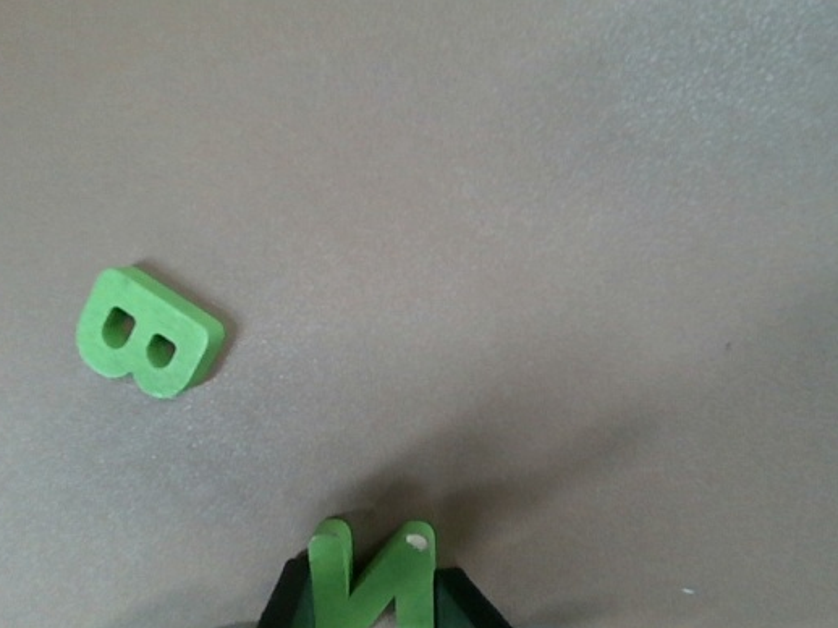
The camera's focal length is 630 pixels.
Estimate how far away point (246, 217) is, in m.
0.145
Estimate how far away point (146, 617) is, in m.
0.168
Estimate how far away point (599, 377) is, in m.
0.138
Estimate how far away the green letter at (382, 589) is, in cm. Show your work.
Physical span ≈ 2.8 cm
Endpoints: (313, 589), (432, 589)
Span in the image = 432 − 313 = 119 px
Distance = focal length × physical span ÷ span in the image = 630 × 2.8 ÷ 119 = 14.8 cm
